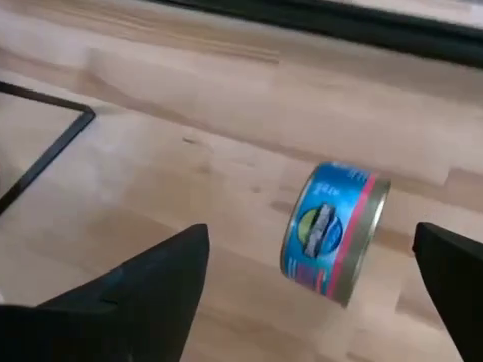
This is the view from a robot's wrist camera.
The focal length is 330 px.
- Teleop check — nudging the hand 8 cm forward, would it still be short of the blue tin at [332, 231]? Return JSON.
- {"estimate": false}
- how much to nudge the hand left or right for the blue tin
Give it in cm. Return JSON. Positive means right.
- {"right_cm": 1.3}
